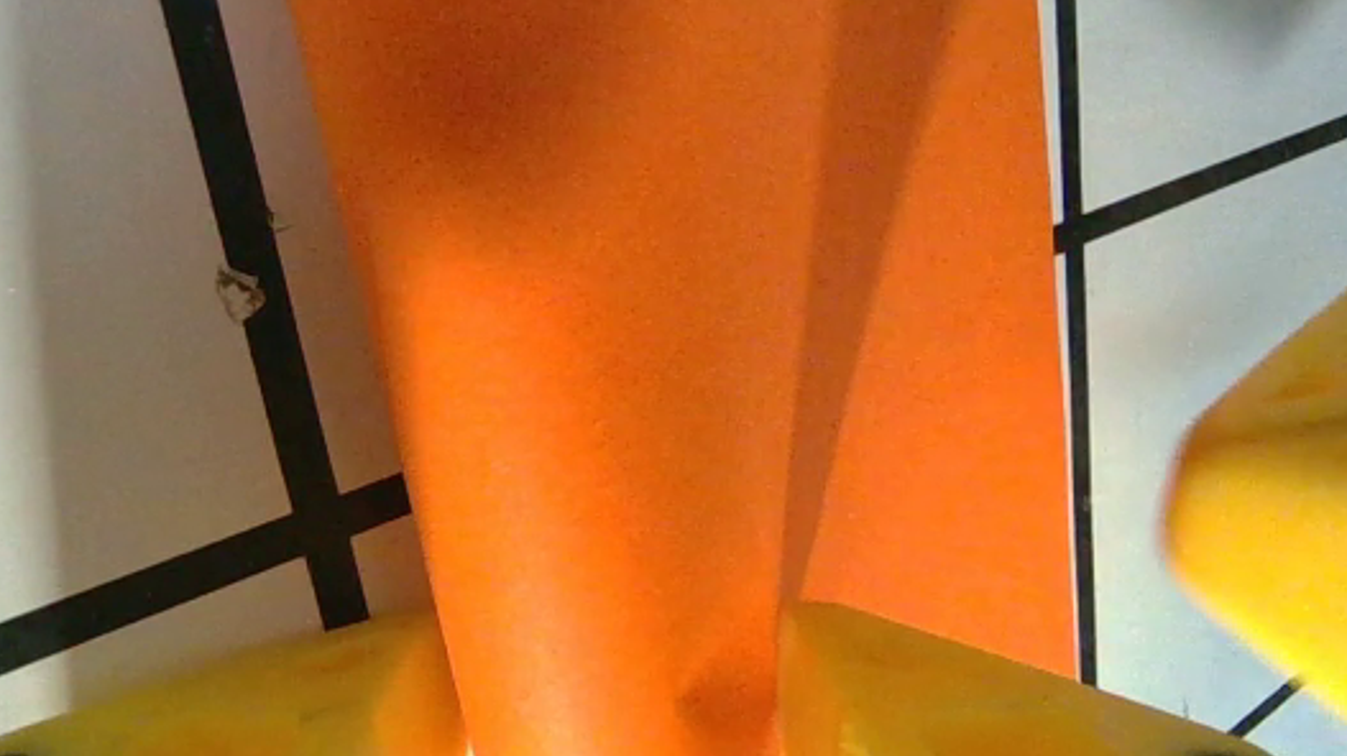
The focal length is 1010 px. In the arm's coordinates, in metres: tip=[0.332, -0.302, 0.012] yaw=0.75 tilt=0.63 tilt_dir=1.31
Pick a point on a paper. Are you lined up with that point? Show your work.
Paper: pixel (622, 172)
Spot straight below the gripper: (603, 649)
Offset right in the image ≈ -0.001 m
Offset up in the image ≈ 0.045 m
Image right, in the arm's axes = (cos(yaw), sin(yaw)) = (cos(0.75), sin(0.75)) = (0.732, 0.682)
Image up, in the arm's axes = (-sin(yaw), cos(yaw)) = (-0.682, 0.732)
Move = offset right × image right + offset up × image up = -0.001 × (0.732, 0.682) + 0.045 × (-0.682, 0.732) = (-0.031, 0.032) m
New position = tip + move = (0.332, -0.302) + (-0.031, 0.032) = (0.301, -0.270) m
Distance to move = √((-0.031)² + 0.032²) = 0.045 m
Lined up (within 0.02 m)? 0.045 ≥ 0.02, so no
